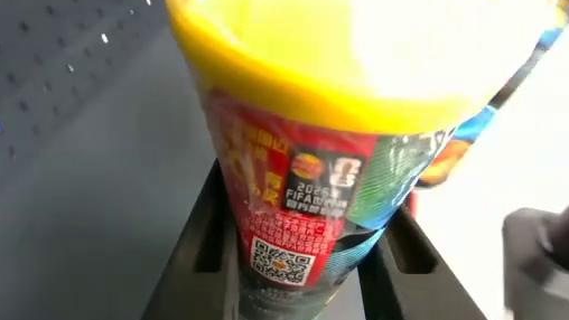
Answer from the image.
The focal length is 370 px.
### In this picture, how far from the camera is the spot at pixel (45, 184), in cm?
Around 25.9 centimetres.

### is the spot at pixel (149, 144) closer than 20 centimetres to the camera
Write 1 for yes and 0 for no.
0

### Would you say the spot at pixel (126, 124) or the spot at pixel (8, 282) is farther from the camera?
The spot at pixel (126, 124).

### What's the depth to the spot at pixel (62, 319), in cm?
Around 20.5 centimetres.

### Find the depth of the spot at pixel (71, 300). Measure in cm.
Around 21.2 centimetres.

